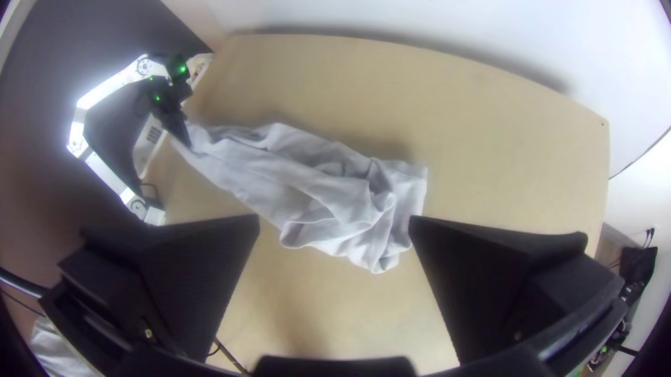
Say the depth of the t-shirt located at (279, 174). Tell me briefly. Roughly 0.410 meters from the viewpoint.
Is pixel (458, 126) at less than 0.1 meters from the camera? Nope
Which one is deeper in the image, pixel (408, 58) or pixel (491, 202)? Tell me briefly. Pixel (408, 58), I'd say.
Tell me the distance from the viewpoint to pixel (249, 93). Tell me briefly. It's about 0.603 meters away.
